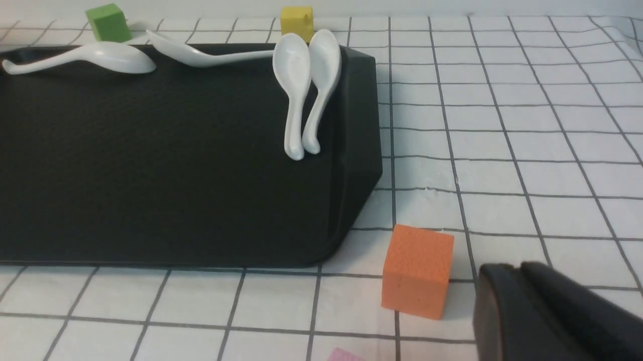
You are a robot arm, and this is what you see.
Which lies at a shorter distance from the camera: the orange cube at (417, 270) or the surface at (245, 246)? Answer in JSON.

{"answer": "orange cube at (417, 270)"}

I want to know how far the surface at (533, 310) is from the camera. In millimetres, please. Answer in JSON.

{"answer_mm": 91}

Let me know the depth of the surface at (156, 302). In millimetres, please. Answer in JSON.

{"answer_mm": 272}

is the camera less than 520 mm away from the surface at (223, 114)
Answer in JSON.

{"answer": true}

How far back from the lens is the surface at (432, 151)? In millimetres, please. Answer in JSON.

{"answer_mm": 362}

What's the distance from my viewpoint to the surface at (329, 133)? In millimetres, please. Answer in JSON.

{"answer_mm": 382}

